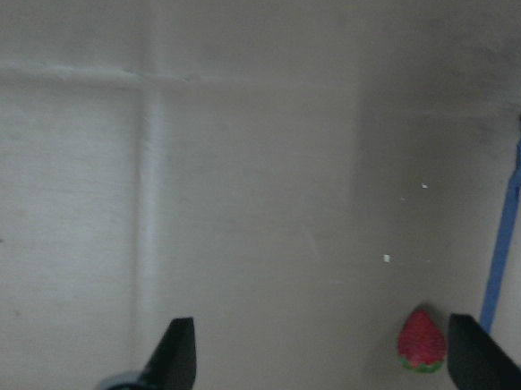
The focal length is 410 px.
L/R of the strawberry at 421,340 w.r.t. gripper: Right
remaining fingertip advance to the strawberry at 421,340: 10 centimeters
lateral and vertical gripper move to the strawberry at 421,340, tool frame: Right by 7 centimeters, down by 6 centimeters
